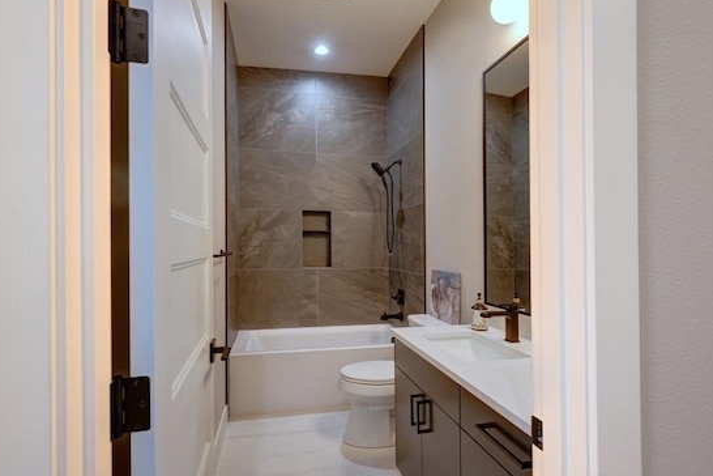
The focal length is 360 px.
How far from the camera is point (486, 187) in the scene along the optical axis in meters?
1.98

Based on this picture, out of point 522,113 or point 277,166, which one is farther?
point 277,166

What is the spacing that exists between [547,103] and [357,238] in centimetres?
292

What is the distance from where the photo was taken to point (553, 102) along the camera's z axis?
655 millimetres

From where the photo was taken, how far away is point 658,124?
664 millimetres

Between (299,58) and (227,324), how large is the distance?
2.35 meters

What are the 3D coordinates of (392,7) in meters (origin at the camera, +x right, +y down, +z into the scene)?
(0.24, -1.60, 2.56)

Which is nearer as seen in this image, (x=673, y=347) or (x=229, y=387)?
(x=673, y=347)

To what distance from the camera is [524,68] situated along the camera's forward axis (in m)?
1.70

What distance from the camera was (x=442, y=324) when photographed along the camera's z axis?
2.25 metres

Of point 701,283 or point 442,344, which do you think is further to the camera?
point 442,344

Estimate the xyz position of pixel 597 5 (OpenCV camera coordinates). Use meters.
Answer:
(0.38, -0.37, 0.61)

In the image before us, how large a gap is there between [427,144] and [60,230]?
2.54 metres

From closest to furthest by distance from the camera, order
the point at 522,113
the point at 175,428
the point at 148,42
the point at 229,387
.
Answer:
the point at 148,42, the point at 175,428, the point at 522,113, the point at 229,387

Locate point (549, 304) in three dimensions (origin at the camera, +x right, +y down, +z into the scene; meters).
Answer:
(0.34, 0.12, 0.67)

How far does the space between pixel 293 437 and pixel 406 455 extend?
3.04 ft

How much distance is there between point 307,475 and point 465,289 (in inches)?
54.0

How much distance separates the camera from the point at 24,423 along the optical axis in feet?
1.36

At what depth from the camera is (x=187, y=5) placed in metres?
0.88

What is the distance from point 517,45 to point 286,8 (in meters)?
1.65

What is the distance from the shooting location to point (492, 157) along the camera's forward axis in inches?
76.6

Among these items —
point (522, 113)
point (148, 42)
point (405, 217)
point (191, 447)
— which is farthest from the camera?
point (405, 217)

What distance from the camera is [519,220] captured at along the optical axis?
1774 millimetres
